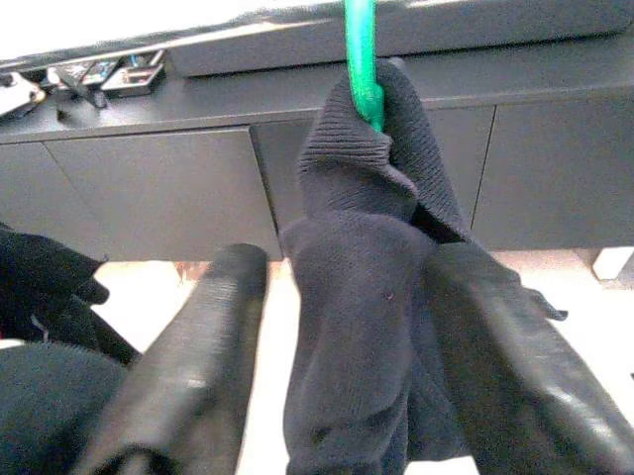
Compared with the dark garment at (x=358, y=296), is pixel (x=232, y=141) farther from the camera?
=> Yes.
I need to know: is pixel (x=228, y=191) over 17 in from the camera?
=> Yes.
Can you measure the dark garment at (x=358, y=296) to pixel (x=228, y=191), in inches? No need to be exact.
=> 26 in.
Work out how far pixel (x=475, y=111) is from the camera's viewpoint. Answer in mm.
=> 572 mm.
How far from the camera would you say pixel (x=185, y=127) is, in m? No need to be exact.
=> 0.63 m.
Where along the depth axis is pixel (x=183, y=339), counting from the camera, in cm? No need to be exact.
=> 6 cm.
